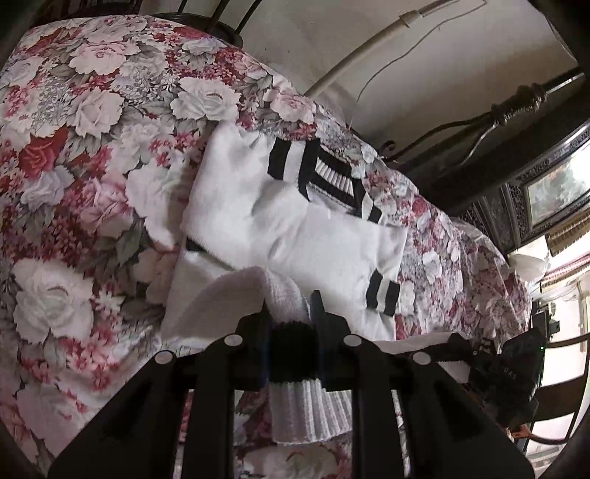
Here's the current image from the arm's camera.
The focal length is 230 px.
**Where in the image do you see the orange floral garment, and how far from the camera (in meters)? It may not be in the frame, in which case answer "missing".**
missing

